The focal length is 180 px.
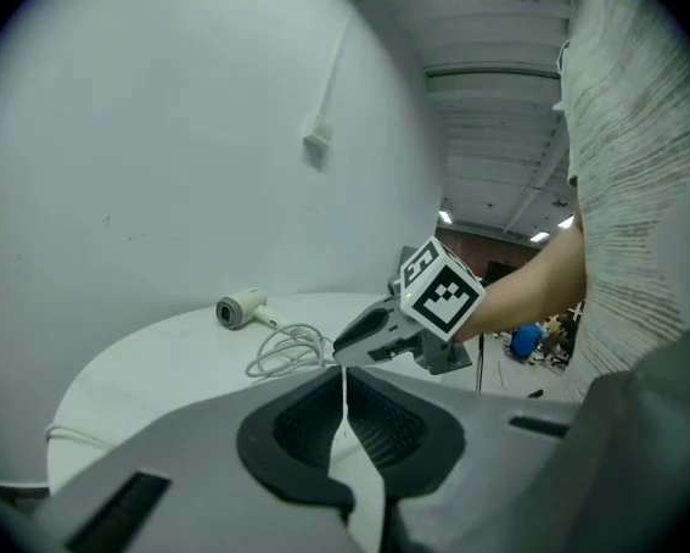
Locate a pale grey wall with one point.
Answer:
[140, 155]

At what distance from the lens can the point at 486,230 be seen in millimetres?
3927

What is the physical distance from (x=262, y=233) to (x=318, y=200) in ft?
0.799

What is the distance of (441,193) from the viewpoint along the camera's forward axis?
1.978m

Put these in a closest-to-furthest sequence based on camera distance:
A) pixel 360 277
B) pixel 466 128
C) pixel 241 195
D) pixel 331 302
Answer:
pixel 241 195, pixel 331 302, pixel 360 277, pixel 466 128

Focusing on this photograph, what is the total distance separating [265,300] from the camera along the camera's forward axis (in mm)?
443

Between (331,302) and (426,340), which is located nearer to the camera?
(426,340)

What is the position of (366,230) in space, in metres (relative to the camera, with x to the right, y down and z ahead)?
(0.112, -0.235, 0.926)

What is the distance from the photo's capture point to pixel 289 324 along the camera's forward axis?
39.7 centimetres

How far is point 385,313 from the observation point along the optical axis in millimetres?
241

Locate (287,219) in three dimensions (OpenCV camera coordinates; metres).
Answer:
(-0.182, -0.181, 0.559)

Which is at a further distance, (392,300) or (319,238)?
(319,238)

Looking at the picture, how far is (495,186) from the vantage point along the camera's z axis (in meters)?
2.665

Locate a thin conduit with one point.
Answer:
(332, 78)

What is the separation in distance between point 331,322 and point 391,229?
0.841 m

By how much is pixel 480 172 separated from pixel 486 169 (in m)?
0.154

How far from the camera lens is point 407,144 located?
103.9 centimetres

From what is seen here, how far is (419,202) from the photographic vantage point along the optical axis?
4.730 ft

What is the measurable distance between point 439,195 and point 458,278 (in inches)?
91.01
